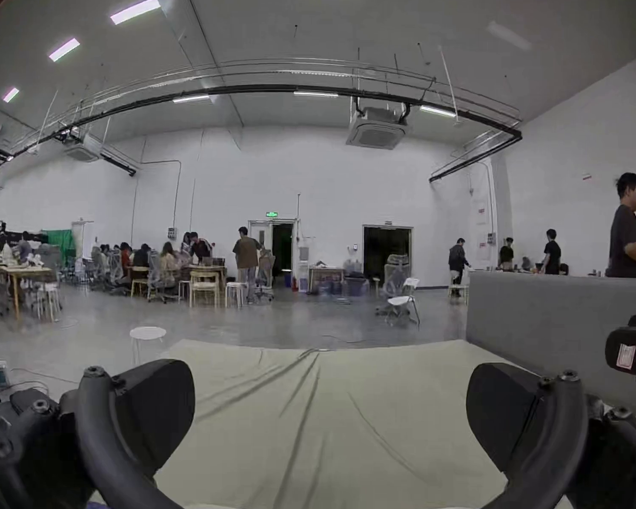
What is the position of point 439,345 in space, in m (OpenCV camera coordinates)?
(0.828, 0.637, 1.459)

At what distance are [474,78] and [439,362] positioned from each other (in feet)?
20.424

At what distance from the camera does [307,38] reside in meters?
3.509

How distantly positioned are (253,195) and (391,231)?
4.491 meters

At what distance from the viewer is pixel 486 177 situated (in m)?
6.542

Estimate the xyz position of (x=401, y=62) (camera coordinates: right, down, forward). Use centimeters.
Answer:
(176.6, -418.2, 395.4)

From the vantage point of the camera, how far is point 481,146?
246.88 inches

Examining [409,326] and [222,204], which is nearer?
[409,326]

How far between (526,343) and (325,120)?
25.342ft

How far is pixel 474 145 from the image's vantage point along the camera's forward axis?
666.6cm

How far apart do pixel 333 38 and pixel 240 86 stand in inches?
85.91

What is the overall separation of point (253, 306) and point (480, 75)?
24.407 feet

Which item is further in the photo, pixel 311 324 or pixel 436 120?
pixel 436 120

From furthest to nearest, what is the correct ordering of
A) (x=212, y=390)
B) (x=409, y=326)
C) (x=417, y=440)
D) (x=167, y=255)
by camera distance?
(x=167, y=255), (x=409, y=326), (x=212, y=390), (x=417, y=440)

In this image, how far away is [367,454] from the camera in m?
0.565

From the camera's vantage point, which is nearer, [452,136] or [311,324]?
[311,324]

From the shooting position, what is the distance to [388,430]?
67.6cm

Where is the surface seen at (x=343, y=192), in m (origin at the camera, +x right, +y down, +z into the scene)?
(0.780, -1.942, 7.347)

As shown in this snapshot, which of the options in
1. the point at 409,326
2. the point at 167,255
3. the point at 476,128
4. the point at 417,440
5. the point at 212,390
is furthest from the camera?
the point at 476,128

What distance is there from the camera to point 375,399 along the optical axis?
2.917 feet

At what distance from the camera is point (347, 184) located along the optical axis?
24.127 ft

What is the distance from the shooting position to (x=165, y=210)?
22.990 ft

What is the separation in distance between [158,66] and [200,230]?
16.066 ft
